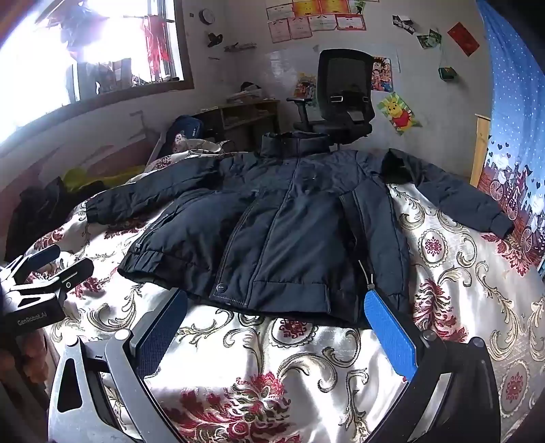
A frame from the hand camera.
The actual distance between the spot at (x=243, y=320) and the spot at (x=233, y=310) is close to 20 mm.
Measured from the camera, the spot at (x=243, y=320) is 209 mm away.
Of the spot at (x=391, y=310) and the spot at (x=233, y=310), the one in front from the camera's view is the spot at (x=391, y=310).
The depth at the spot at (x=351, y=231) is 263 mm.
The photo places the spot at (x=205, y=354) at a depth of 175 mm.
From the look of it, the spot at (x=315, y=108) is 1742 mm from the camera.
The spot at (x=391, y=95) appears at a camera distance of 1409 mm.
